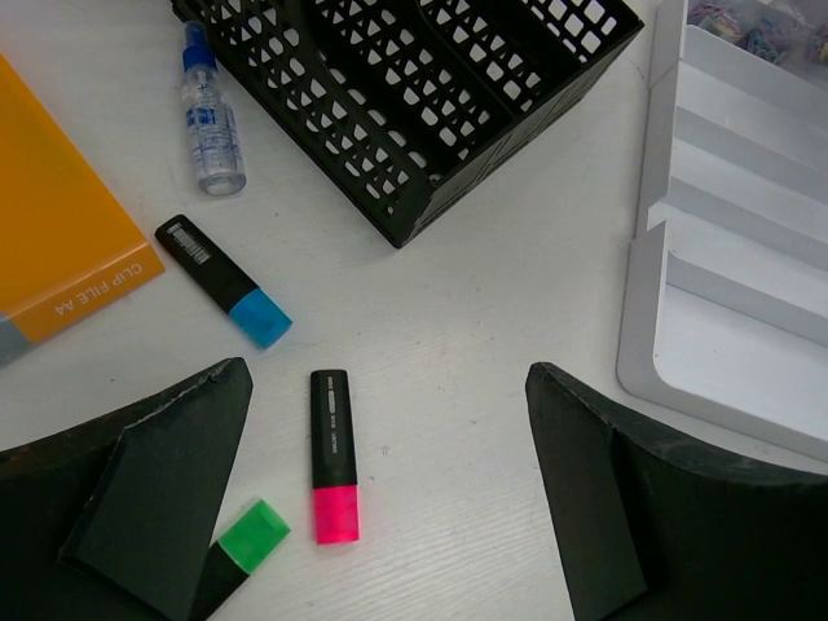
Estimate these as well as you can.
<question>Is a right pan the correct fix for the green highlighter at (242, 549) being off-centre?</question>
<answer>no</answer>
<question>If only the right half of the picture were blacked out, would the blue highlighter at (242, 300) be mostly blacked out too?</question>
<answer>no</answer>
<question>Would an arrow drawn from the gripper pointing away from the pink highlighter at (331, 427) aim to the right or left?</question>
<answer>right</answer>
